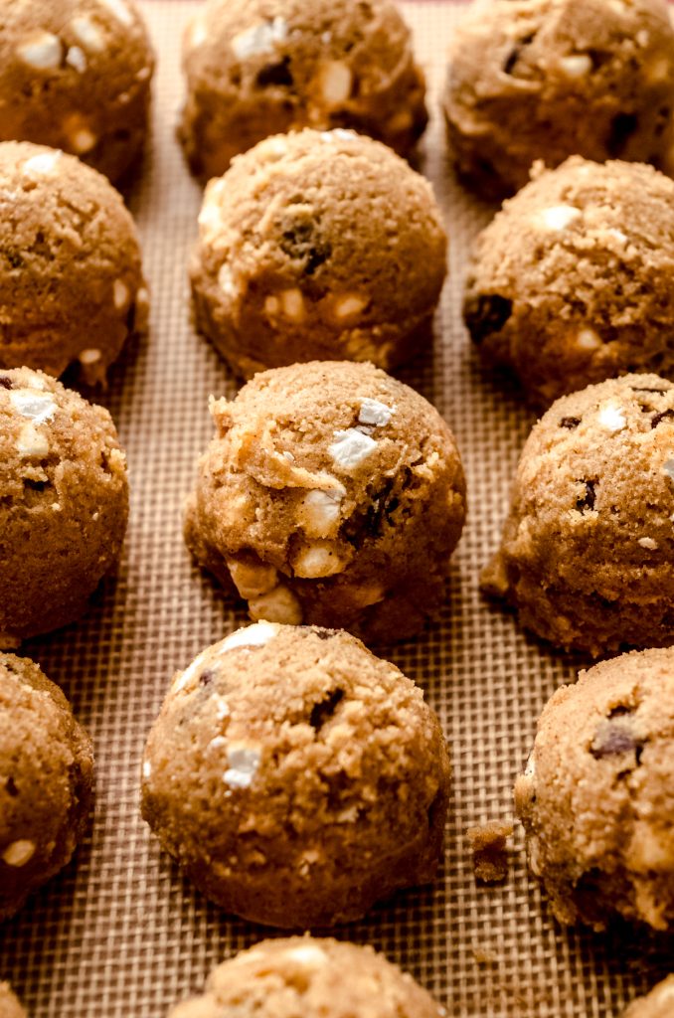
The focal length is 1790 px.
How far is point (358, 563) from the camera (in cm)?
25.3
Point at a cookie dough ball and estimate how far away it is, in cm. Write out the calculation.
Pixel: (295, 777)
Opposite edges: (173, 683), (429, 876)
Size in pixels = sqrt((429 - 173)^2 + (876 - 683)^2) = 321 px
Actual size: about 4.2 cm
Depth = focal length * actual size / size in pixels = 1790 * 4.2 / 321 = 23.4 cm
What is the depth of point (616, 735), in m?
0.23
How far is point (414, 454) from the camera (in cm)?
25.5
